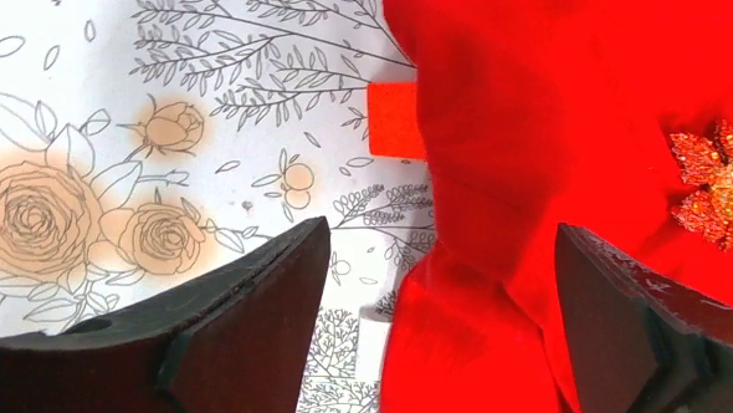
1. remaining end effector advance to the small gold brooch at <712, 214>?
About 2.6 centimeters
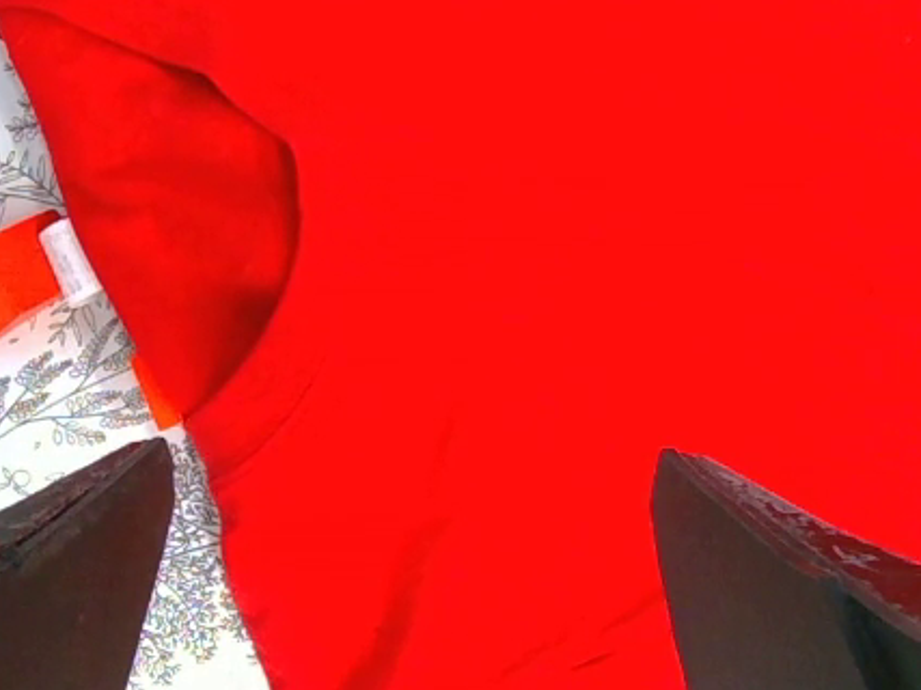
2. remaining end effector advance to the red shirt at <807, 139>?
About 20.3 centimeters
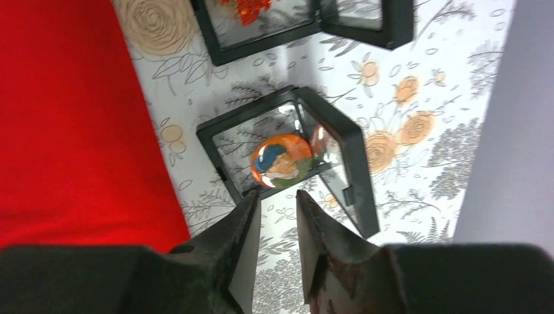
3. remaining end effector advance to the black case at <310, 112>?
About 3.8 centimeters
